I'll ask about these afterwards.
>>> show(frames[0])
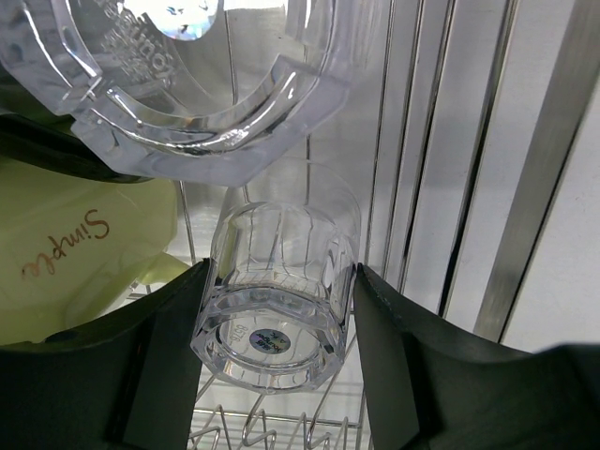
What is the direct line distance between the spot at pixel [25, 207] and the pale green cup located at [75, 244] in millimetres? 17 millimetres
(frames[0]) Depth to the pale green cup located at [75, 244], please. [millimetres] 115 millimetres
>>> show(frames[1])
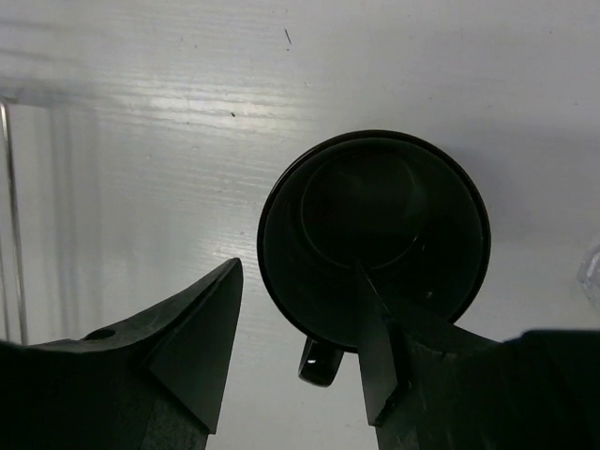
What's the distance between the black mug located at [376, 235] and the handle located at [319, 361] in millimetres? 86 millimetres
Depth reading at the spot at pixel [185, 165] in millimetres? 230 millimetres
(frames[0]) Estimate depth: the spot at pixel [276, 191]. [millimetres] 188 millimetres
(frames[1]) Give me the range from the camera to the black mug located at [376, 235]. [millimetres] 225 millimetres
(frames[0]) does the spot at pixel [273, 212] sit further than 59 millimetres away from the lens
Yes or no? yes
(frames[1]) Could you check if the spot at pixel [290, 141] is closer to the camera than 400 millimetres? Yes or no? yes
